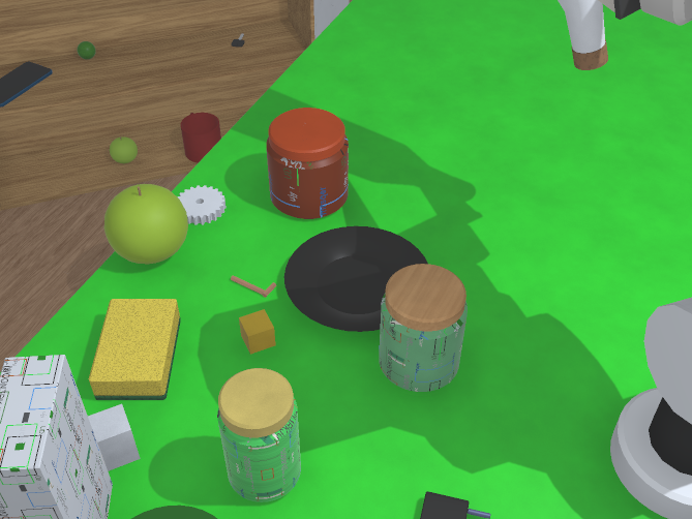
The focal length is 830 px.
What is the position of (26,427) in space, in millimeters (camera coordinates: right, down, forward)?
(-202, 106, 531)

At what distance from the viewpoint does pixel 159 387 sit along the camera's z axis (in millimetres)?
739

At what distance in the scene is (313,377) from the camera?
2.532 feet

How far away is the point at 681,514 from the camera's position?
0.656 meters

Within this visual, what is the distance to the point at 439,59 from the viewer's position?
1.171 metres

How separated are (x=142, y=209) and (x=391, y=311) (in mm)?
284

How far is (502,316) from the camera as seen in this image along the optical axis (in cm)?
82.6

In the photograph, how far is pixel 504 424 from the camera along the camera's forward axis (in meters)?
0.735

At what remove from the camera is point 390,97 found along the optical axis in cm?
110.2

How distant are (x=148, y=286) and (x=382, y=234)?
0.249 meters

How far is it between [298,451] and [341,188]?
34.2cm

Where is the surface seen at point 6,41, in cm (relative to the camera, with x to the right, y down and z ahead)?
(-74.0, -47.5, 182.9)

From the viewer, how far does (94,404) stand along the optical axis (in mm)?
750

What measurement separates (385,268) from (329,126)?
0.164 meters

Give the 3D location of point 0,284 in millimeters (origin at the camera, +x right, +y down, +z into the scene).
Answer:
(-709, 52, 1722)

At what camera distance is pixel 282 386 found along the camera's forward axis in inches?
24.88
